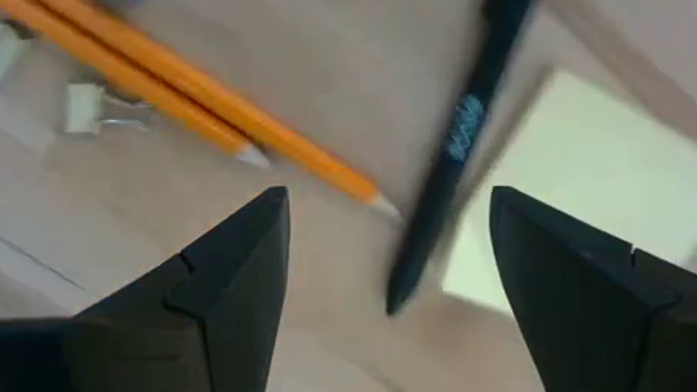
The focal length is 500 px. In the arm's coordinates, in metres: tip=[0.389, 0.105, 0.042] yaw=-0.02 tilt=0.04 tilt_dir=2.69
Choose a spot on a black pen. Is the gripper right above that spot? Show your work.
Black pen: pixel (480, 100)
Going straight down, the gripper lands at: (395, 133)
Gap right in the picture ≈ 0.026 m
Gap up in the picture ≈ 0.011 m
Picture right, in the arm's axes = (cos(yaw), sin(yaw)) = (cos(-0.02), sin(-0.02)) = (1.000, -0.020)
Picture up, in the arm's axes = (-sin(yaw), cos(yaw)) = (0.020, 1.000)
Move = gap right × picture right + gap up × picture up = 0.026 × (1.000, -0.020) + 0.011 × (0.020, 1.000) = (0.026, 0.010) m
New position = tip + move = (0.389, 0.105) + (0.026, 0.010) = (0.415, 0.115) m
Length of the move = √(0.026² + 0.010²) = 0.028 m
Lined up (within 0.02 m)? 0.028 ≥ 0.02, so no
